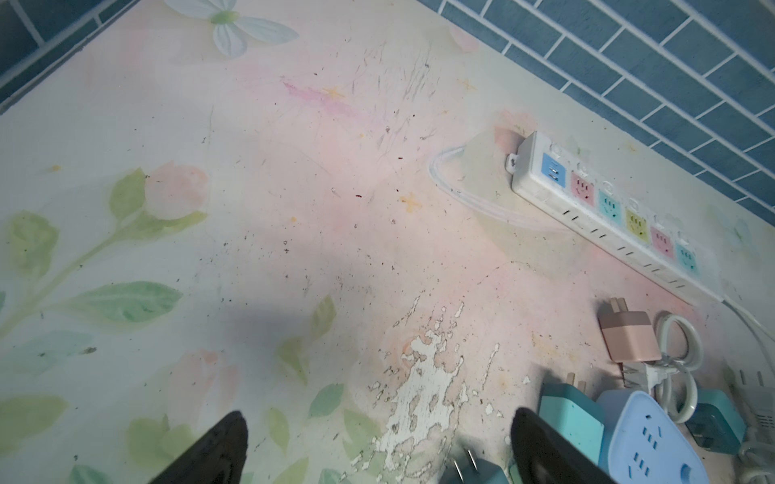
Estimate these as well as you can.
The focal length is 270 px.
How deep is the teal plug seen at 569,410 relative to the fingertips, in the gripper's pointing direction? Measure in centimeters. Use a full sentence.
To be level with the teal plug seen at 569,410, the gripper must still advance 7.7 cm.
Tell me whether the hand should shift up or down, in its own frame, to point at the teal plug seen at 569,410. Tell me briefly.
The gripper should go down.
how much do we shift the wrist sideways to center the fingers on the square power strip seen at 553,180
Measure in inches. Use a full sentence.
To be in line with the square power strip seen at 553,180, the fingertips should slide 7.7 in to the right.
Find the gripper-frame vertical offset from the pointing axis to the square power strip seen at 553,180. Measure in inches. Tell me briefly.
It's 1.0 in up.
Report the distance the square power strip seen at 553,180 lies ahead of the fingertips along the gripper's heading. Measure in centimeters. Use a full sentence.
Along the gripper's pointing direction, the square power strip seen at 553,180 lies ahead of the fingertips by 24.4 cm.
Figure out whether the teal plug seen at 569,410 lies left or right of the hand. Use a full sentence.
To center on the teal plug seen at 569,410, the arm must translate right.
